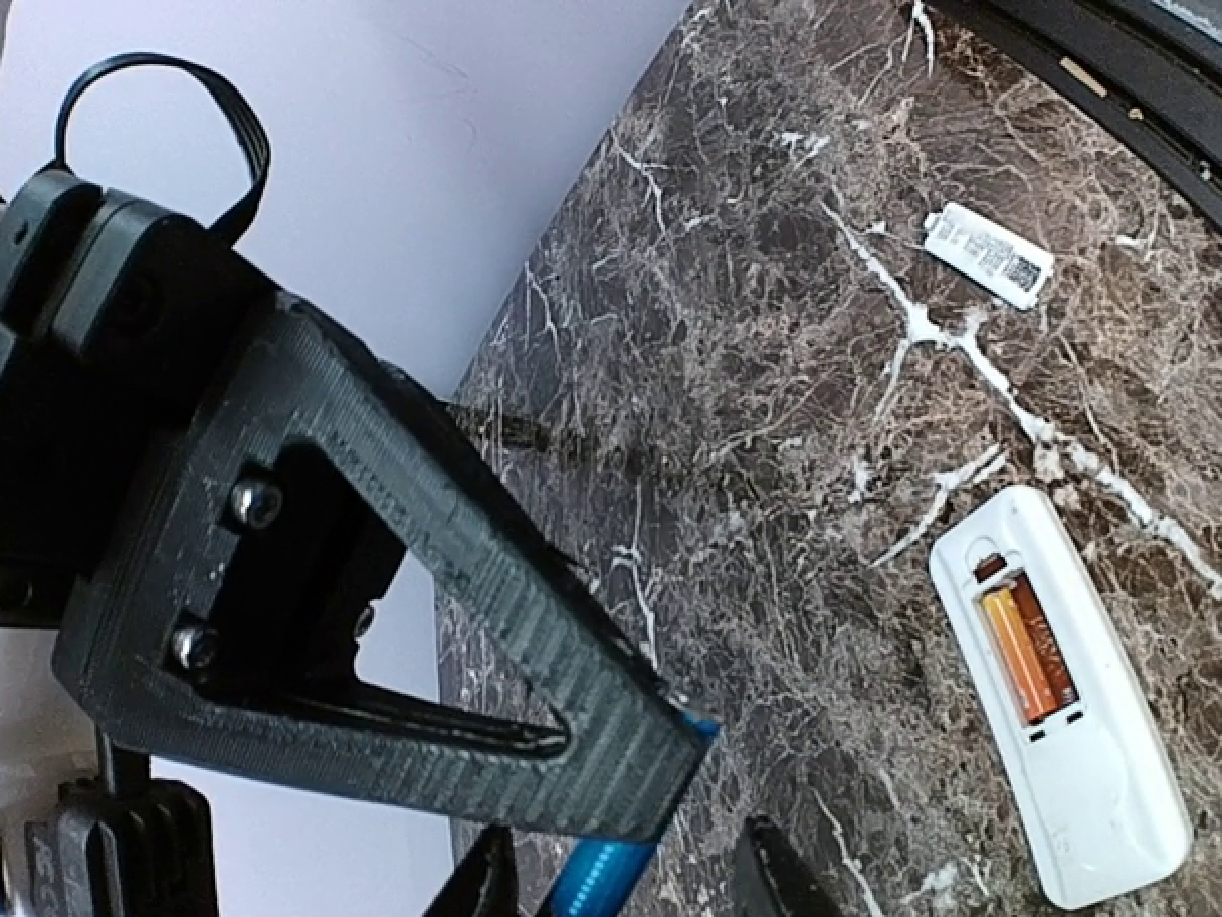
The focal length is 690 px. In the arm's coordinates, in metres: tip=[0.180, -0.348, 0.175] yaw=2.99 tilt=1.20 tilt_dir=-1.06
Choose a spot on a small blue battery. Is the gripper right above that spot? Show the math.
Small blue battery: at (599, 875)
Going straight down, the gripper lands at: (1043, 769)
Offset right in the picture ≈ 0.010 m (as if seen from straight overhead; perspective puts the point's pixel left of the landing spot)
Offset up in the picture ≈ -0.001 m
Picture right, in the arm's axes = (cos(yaw), sin(yaw)) = (cos(2.99), sin(2.99)) = (-0.989, 0.151)
Picture up, in the arm's axes = (-sin(yaw), cos(yaw)) = (-0.151, -0.989)
Move = offset right × picture right + offset up × picture up = 0.010 × (-0.989, 0.151) + (-0.001) × (-0.151, -0.989) = (-0.010, 0.002) m
Goal = tip + move = (0.180, -0.348) + (-0.010, 0.002) = (0.170, -0.346) m
Length of the move = √((-0.010)² + 0.002²) = 0.010 m
Lined up (within 0.02 m)? 0.010 < 0.02, so yes
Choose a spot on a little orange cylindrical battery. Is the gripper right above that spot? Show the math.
Little orange cylindrical battery: at (1024, 668)
Going straight down, the gripper lands at: (1043, 769)
Offset right in the picture ≈ -0.003 m
Offset up in the picture ≈ 0.031 m
Picture right, in the arm's axes = (cos(yaw), sin(yaw)) = (cos(2.99), sin(2.99)) = (-0.989, 0.151)
Picture up, in the arm's axes = (-sin(yaw), cos(yaw)) = (-0.151, -0.989)
Move = offset right × picture right + offset up × picture up = -0.003 × (-0.989, 0.151) + 0.031 × (-0.151, -0.989) = (-0.002, -0.031) m
Goal = tip + move = (0.180, -0.348) + (-0.002, -0.031) = (0.178, -0.379) m
Length of the move = √((-0.002)² + (-0.031)²) = 0.031 m
Lined up (within 0.02 m)? 0.031 ≥ 0.02, so no
